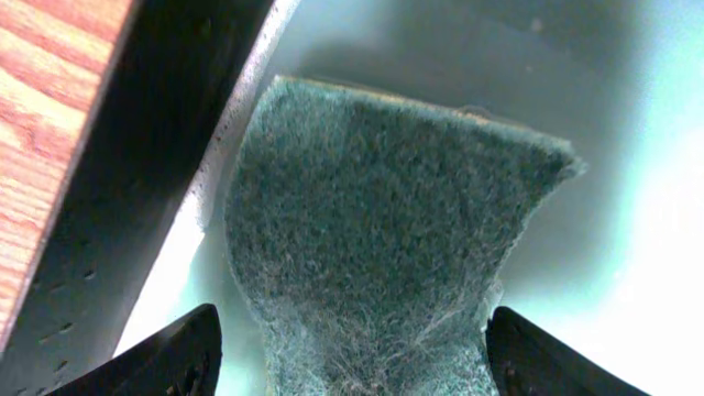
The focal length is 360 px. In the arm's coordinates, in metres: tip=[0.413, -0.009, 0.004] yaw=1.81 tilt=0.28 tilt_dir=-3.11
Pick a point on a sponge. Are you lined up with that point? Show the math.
Sponge: at (389, 187)
Where the gripper would land: (351, 325)
Gap right in the picture ≈ 0.007 m
Gap up in the picture ≈ 0.040 m
Picture right, in the arm's axes = (cos(yaw), sin(yaw)) = (cos(1.81), sin(1.81)) = (-0.237, 0.972)
Picture up, in the arm's axes = (-sin(yaw), cos(yaw)) = (-0.972, -0.237)
Move = gap right × picture right + gap up × picture up = 0.007 × (-0.237, 0.972) + 0.040 × (-0.972, -0.237) = (-0.041, -0.003) m
Goal = tip + move = (0.413, -0.009) + (-0.041, -0.003) = (0.372, -0.012) m
Distance to move = √((-0.041)² + (-0.003)²) = 0.041 m
Lined up (within 0.02 m)? 0.041 ≥ 0.02, so no
